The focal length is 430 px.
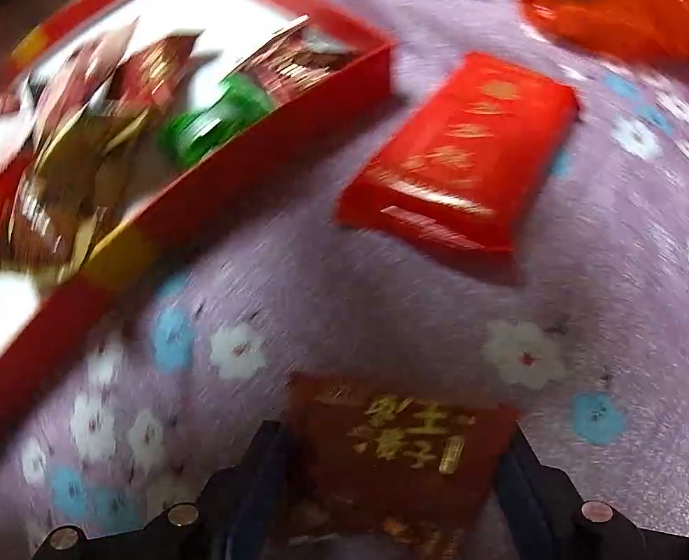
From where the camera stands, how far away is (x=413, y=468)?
96 mm

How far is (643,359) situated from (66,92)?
258 mm

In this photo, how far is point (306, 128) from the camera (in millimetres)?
166

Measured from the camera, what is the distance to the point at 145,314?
5.71 inches

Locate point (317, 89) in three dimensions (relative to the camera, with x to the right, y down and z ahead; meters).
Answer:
(-0.012, -0.076, 0.159)

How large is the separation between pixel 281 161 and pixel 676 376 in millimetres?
166

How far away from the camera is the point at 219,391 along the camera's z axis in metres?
0.13

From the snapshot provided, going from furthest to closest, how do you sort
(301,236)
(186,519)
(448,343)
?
(301,236), (448,343), (186,519)

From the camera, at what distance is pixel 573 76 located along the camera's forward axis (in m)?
0.17

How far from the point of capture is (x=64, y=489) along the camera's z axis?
119 millimetres

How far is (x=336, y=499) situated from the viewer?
0.10 metres

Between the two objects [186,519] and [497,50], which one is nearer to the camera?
[186,519]

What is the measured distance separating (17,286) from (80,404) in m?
0.08

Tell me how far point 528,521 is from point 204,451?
0.10 m

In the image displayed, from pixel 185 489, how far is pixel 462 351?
0.10m

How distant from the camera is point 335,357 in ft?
0.42

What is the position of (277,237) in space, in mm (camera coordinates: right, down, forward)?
(-24, -15, 151)

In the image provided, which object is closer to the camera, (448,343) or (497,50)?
(448,343)

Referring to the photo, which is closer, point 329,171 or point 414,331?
point 414,331

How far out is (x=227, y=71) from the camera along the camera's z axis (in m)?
0.19

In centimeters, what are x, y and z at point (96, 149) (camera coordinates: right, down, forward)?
(-10.9, -5.9, 16.0)

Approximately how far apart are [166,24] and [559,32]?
238 mm

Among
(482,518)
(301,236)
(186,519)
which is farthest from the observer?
(301,236)
